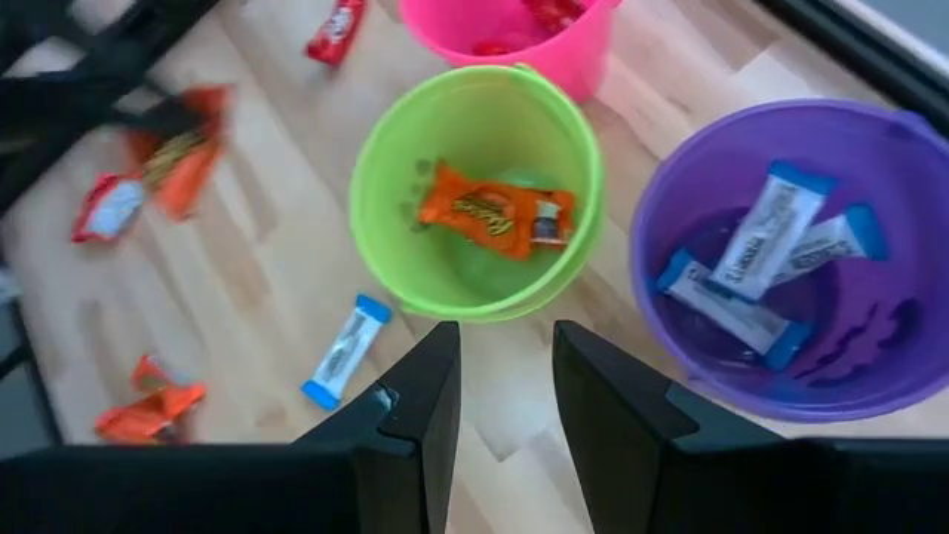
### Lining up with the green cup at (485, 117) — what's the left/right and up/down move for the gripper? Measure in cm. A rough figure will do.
0 centimetres to the left; 3 centimetres up.

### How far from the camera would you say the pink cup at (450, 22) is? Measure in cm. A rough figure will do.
37 centimetres.

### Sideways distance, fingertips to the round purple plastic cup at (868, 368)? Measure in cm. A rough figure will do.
18 centimetres to the right.

